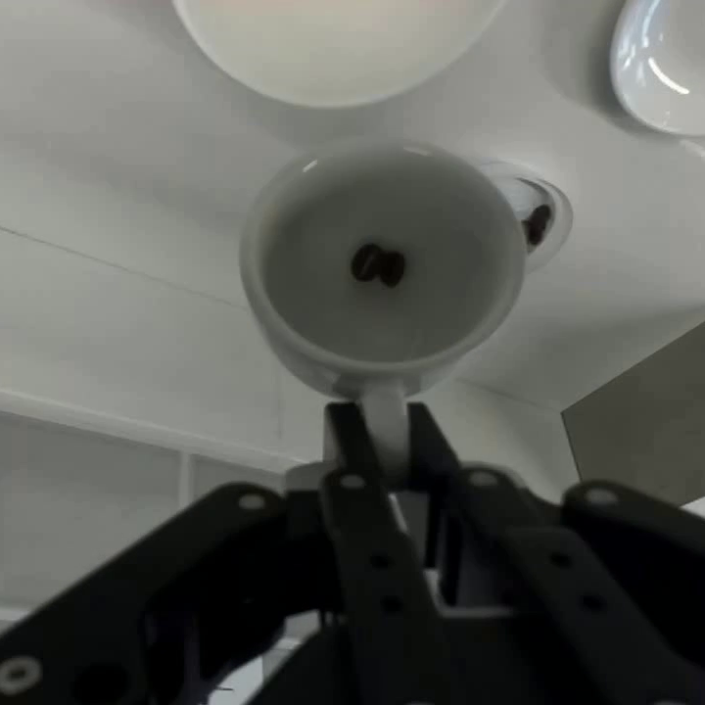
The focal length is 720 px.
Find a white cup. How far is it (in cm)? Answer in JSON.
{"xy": [370, 339], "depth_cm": 19.9}
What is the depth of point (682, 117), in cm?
33.6
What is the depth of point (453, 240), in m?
0.18
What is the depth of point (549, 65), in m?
0.33
